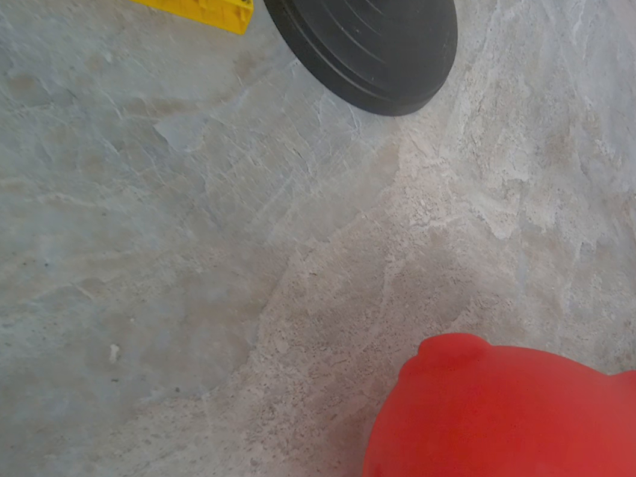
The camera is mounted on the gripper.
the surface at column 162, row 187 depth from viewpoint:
15.6 centimeters
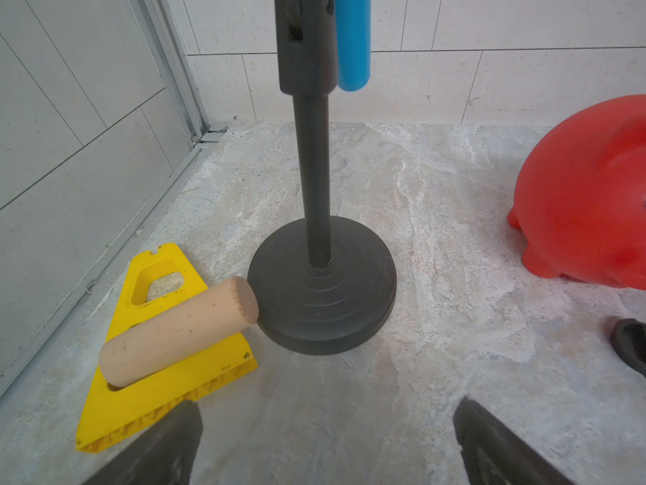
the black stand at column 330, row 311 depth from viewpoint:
17.2 centimeters
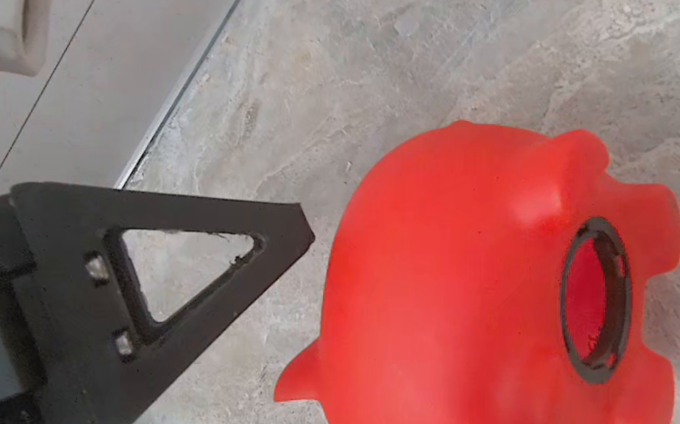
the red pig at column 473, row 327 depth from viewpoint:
13.0 centimeters
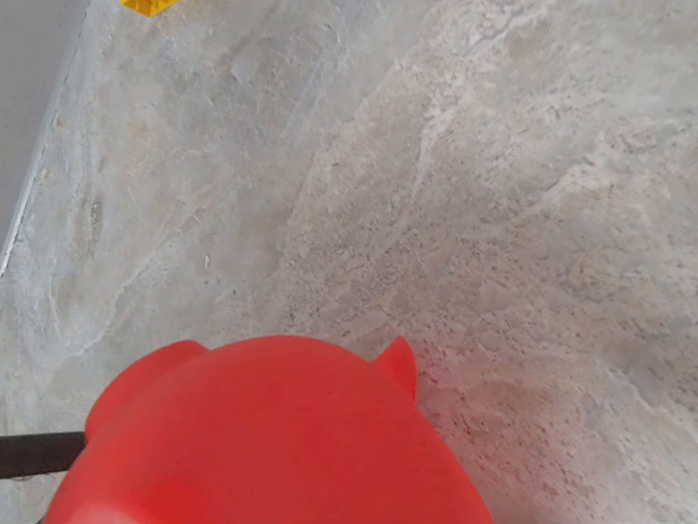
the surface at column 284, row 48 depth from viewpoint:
26.2 centimeters
